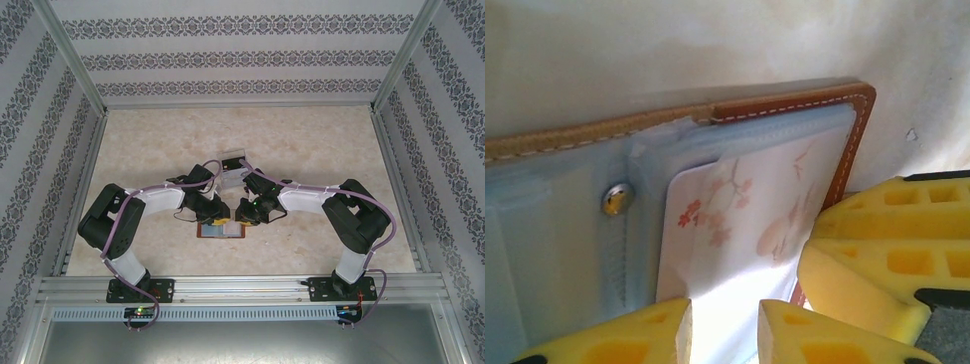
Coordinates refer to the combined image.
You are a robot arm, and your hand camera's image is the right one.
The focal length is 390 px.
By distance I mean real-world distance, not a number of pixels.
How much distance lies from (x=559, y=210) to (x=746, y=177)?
0.129 ft

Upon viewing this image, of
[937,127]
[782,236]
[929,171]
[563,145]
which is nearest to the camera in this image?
[563,145]

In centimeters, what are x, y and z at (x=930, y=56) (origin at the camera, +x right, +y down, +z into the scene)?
(6.7, -4.2, 12.9)

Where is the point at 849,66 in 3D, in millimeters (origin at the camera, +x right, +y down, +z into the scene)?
(33, -30, 104)

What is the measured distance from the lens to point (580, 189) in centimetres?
6.7

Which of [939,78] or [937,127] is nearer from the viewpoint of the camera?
[939,78]

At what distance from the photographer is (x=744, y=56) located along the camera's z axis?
79 mm

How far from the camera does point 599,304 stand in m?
0.084

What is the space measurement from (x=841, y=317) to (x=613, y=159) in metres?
0.071

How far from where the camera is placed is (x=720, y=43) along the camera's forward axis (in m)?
0.073

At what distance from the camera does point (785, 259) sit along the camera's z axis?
124 millimetres

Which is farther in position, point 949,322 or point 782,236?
point 782,236

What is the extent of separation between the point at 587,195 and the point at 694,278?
0.122 feet

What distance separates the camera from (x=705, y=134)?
7.6 cm

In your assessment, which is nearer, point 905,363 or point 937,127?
point 905,363

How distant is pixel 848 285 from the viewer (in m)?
0.097

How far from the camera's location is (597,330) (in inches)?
2.87

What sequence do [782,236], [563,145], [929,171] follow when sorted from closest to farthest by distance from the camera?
[563,145], [782,236], [929,171]

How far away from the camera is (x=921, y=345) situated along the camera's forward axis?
8.4cm

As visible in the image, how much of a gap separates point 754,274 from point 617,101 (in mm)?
68

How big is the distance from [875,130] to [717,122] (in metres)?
0.072

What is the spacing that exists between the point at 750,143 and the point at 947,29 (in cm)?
9.1

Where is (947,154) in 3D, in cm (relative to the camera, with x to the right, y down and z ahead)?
(10.8, -1.3, 19.2)
